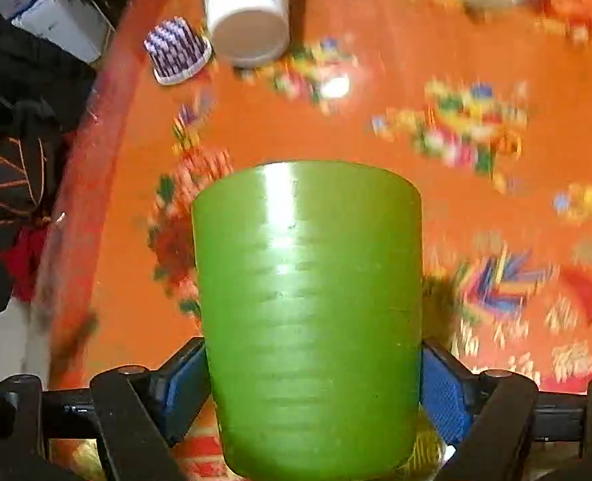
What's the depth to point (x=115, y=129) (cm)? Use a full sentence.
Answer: From the viewpoint of this photo, point (x=115, y=129) is 37.0 cm away.
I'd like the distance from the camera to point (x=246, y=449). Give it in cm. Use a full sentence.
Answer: Point (x=246, y=449) sits 11.5 cm from the camera.
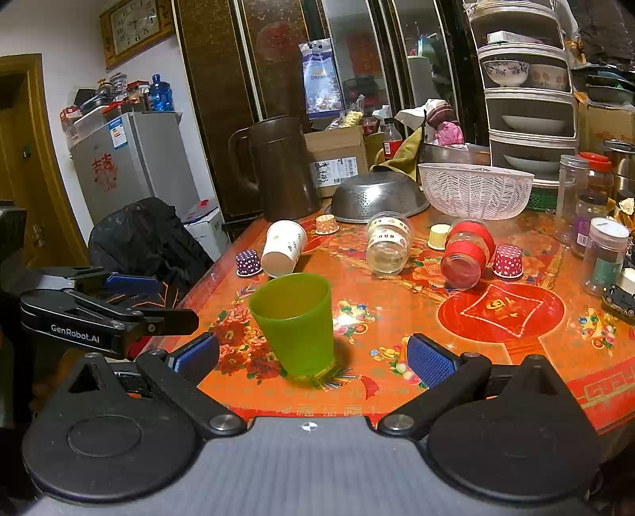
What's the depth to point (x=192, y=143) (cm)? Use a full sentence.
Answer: From the viewpoint of this photo, point (x=192, y=143) is 178.2 cm away.
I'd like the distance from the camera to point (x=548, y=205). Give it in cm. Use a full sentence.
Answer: Point (x=548, y=205) sits 49.0 cm from the camera.
